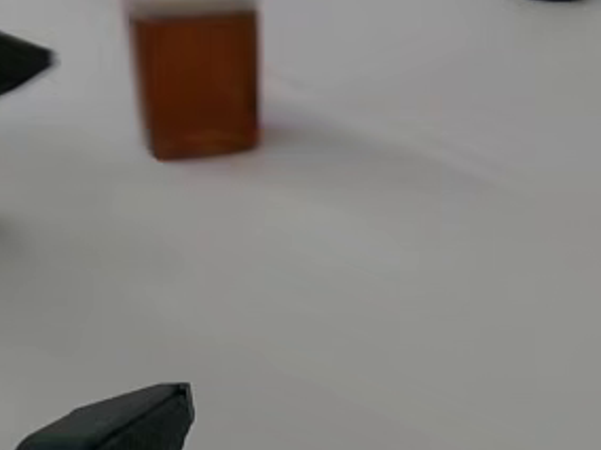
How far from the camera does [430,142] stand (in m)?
0.431

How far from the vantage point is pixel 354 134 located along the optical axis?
0.439 meters

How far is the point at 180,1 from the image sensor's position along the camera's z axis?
0.377 meters

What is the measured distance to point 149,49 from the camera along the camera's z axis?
0.382 metres

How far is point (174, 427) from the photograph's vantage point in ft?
0.314

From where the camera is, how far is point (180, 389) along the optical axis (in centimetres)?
10.0

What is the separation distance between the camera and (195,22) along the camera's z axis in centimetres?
38.3
